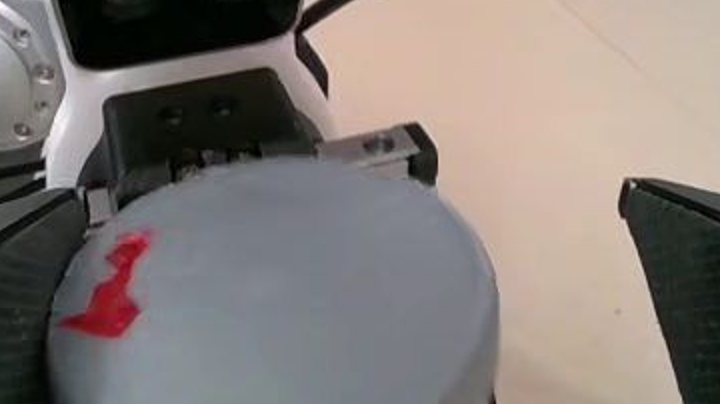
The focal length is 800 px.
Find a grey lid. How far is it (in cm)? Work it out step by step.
Location: (307, 349)
Edges: (51, 355), (496, 308)
Apparent size = sqrt((496 - 51)^2 + (355 - 308)^2) = 447 px
Real size ≈ 4.4 cm
Distance from the camera = focal length * real size / apparent size = 800 * 4.4 / 447 = 7.9 cm
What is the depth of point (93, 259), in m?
0.087
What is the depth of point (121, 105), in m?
0.145
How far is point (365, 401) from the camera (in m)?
0.068
